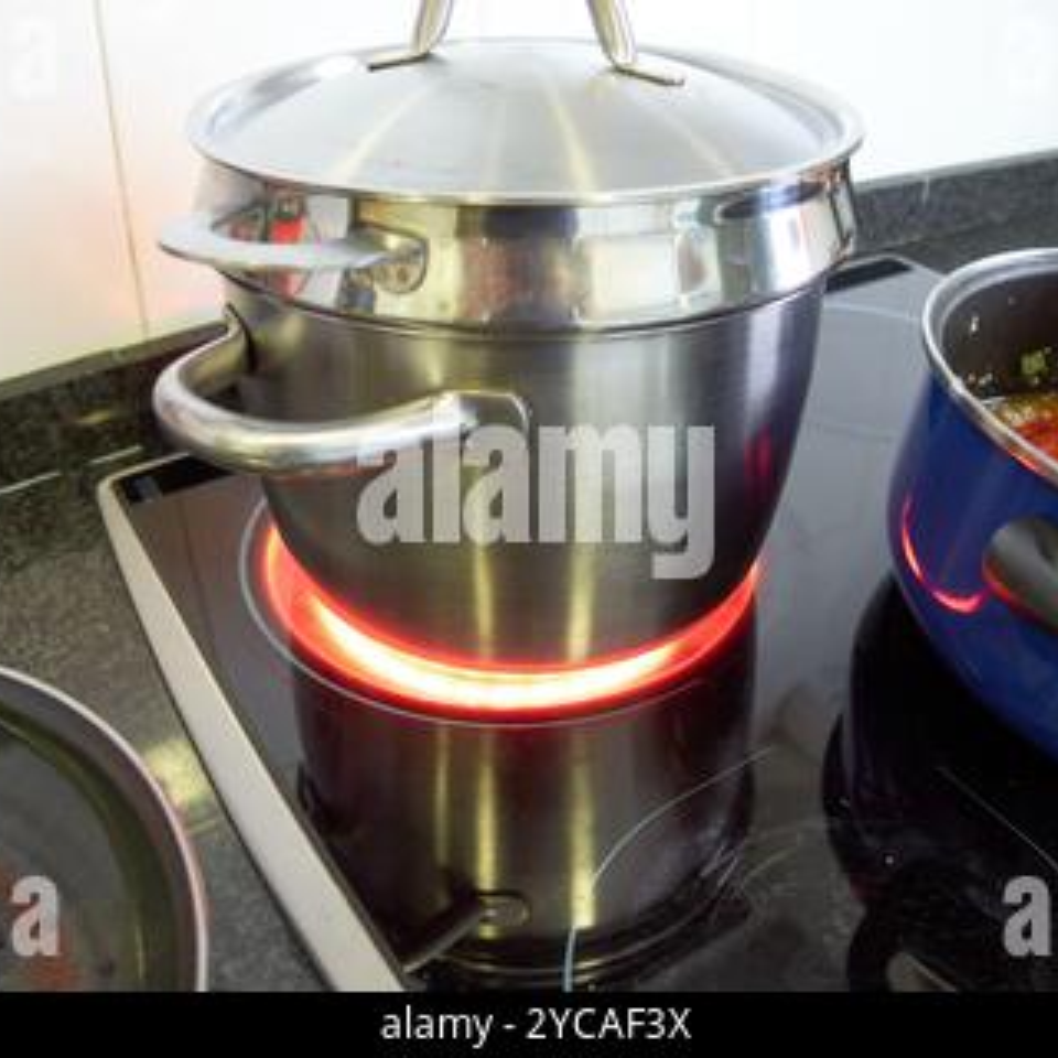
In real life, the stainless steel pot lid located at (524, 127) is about 234 millimeters long.
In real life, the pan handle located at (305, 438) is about 122 millimeters long.
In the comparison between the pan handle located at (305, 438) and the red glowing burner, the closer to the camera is the pan handle.
